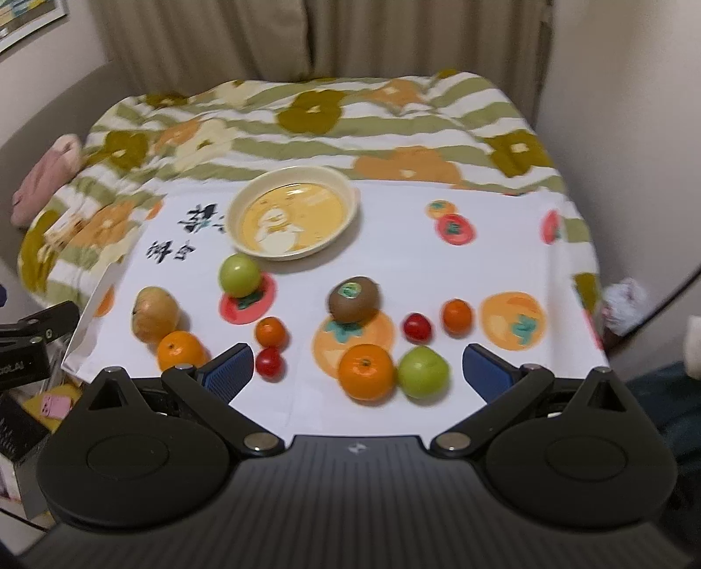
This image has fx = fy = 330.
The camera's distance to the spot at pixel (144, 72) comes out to forty-nine inches.
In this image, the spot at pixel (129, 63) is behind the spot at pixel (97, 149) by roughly eight inches.
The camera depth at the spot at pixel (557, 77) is thirty-nine inches.
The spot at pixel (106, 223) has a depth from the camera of thirty-three inches.
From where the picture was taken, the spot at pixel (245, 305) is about sixteen inches away.
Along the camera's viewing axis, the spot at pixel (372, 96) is forty-three inches out.
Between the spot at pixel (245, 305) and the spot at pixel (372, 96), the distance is thirty-nine inches.
